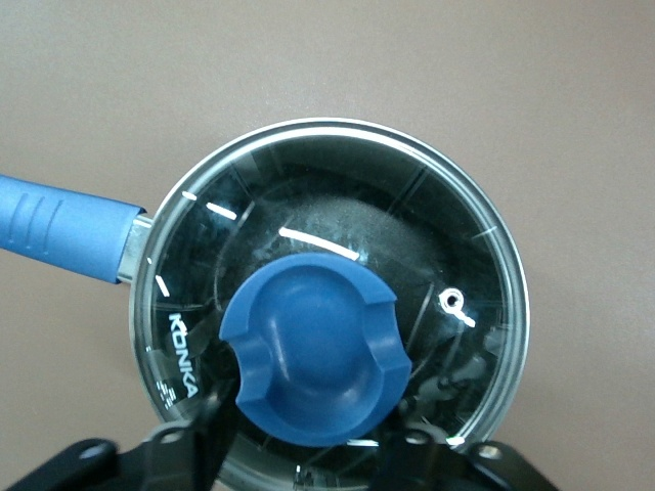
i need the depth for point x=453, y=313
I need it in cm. Somewhere near 16.4 cm.
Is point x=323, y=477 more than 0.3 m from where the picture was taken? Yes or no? No.
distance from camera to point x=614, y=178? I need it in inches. Depth: 9.7 in.
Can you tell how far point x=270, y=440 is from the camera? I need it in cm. I'd estimate 17.0 cm.
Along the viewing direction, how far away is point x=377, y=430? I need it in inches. Around 5.6 in.
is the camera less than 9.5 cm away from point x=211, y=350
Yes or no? No.
